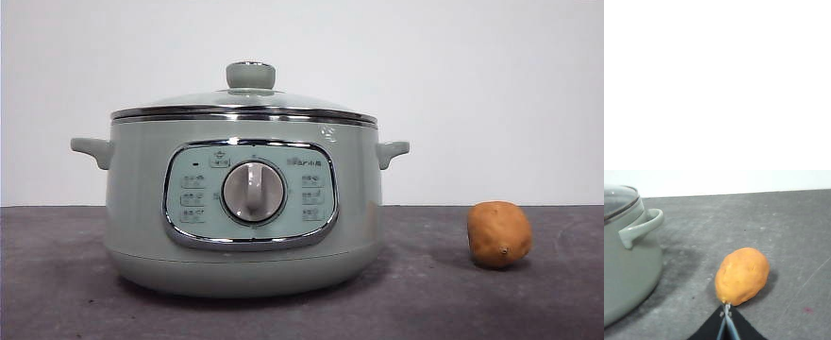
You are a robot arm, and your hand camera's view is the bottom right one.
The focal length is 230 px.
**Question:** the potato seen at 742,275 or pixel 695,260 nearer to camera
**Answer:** the potato seen at 742,275

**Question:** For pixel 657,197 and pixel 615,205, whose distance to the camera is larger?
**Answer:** pixel 657,197

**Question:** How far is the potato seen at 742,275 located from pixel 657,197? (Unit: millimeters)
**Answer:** 668 mm

